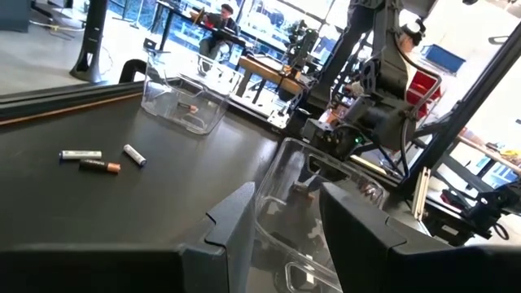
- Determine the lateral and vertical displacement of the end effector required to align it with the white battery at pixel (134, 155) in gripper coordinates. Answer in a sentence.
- Move 189 mm left and 77 mm down.
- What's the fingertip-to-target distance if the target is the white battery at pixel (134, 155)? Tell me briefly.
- My estimate: 316 mm.
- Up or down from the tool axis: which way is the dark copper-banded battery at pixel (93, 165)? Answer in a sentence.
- Move the gripper down.
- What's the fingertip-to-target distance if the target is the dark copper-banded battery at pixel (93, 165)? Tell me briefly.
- My estimate: 301 mm.
